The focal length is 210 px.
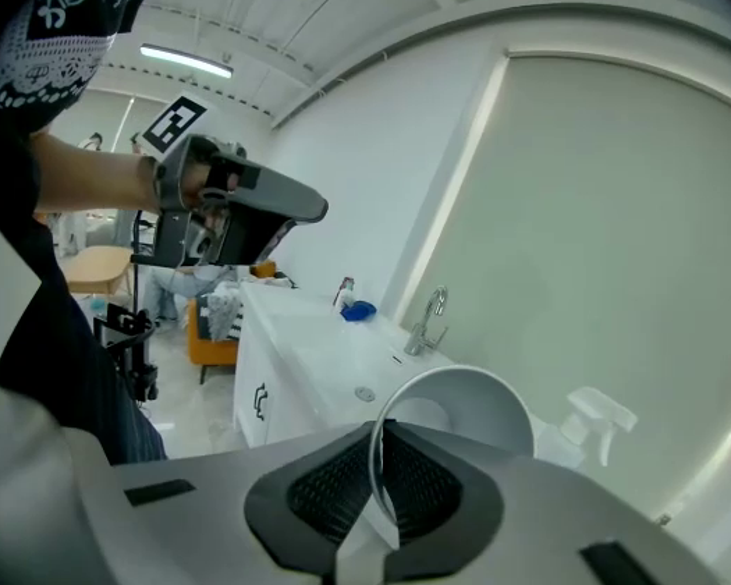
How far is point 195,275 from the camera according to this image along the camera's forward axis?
1339mm

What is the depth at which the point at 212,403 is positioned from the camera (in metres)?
0.962

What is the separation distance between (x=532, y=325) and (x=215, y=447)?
1.491 meters

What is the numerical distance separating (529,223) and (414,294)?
1.968ft

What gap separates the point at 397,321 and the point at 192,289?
147.5 centimetres

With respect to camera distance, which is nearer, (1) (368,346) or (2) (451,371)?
(2) (451,371)

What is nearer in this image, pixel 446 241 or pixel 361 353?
pixel 361 353

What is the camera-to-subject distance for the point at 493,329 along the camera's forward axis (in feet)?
2.383

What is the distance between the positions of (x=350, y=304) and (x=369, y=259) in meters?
0.243

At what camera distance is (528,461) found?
0.047m

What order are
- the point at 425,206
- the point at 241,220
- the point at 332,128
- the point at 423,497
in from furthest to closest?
the point at 332,128, the point at 425,206, the point at 241,220, the point at 423,497

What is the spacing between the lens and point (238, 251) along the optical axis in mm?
209

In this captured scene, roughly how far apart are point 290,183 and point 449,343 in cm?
86.0

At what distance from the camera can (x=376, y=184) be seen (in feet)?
3.533

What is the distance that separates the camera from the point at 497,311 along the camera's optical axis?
72.6cm

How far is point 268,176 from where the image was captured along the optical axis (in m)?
0.161

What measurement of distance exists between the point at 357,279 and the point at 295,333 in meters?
0.509

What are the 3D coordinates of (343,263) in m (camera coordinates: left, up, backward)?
(0.124, 0.159, -1.160)

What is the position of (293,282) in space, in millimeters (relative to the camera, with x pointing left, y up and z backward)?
(550, 84, -1561)

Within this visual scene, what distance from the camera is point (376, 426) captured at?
0.089 metres

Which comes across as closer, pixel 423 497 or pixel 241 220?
pixel 423 497

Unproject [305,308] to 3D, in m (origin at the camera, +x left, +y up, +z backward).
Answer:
(0.229, -0.059, -0.786)

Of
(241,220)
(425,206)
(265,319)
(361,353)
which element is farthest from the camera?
(425,206)
